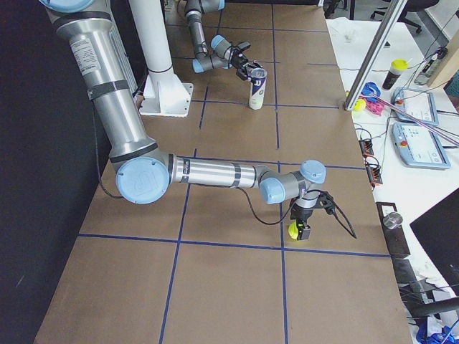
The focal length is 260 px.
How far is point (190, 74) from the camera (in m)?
1.626
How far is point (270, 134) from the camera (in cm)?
134.6
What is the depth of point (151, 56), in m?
1.208
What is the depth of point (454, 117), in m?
1.561
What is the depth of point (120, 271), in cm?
95.8
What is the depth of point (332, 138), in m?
1.326
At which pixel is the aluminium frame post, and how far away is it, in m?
(392, 11), 1.021 m
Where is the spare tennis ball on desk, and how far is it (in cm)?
(359, 104), 154.4 cm
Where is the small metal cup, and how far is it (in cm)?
(393, 220), 108.4 cm
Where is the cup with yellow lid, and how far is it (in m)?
(397, 66), 1.564 m
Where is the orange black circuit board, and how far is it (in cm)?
(366, 145), 138.0 cm
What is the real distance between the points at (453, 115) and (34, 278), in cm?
223.7
